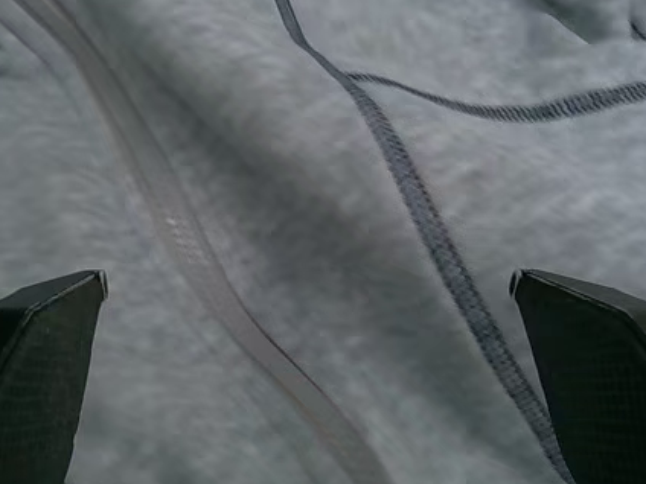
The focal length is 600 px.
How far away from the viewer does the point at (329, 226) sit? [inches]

5.2 inches.

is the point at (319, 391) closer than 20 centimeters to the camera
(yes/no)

Yes.

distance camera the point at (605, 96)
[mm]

165 millimeters.

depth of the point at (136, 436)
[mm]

117 millimeters.

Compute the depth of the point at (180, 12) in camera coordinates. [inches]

5.5 inches.

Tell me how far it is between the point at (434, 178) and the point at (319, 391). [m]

0.052 meters.

